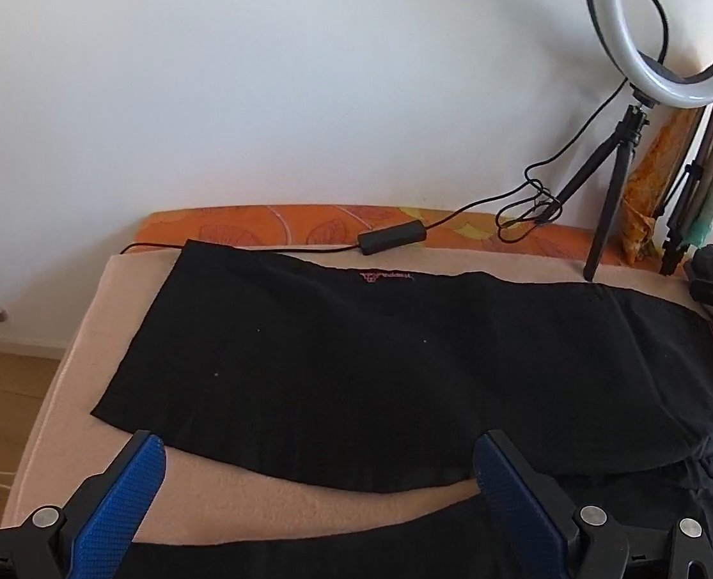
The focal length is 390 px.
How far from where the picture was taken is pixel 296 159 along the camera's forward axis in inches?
16.57

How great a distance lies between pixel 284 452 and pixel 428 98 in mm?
359

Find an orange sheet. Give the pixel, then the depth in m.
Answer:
[263,220], 0.431 m

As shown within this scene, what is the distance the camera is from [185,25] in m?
0.305

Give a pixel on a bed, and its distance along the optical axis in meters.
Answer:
(84, 358), 0.274 meters

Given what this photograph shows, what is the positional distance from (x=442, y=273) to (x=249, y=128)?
255mm

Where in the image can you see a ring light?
(673, 4)

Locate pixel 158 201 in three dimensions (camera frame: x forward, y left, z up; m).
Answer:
(0.442, 0.245, 0.116)

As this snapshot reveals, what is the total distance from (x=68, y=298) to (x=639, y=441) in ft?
2.576

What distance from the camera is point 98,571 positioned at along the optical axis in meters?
0.053

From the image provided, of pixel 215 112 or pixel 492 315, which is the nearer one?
pixel 492 315

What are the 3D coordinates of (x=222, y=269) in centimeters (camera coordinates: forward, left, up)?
(35.1, 12.4, 2.0)

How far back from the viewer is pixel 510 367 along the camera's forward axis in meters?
0.285

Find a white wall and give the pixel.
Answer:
[199,57]

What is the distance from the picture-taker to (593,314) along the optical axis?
338mm

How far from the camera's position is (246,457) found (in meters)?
0.228

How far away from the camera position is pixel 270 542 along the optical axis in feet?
0.586

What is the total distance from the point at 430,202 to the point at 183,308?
305 mm

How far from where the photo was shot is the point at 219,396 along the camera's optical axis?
258 mm

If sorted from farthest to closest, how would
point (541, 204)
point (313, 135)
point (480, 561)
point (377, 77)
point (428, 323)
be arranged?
point (541, 204), point (313, 135), point (377, 77), point (428, 323), point (480, 561)
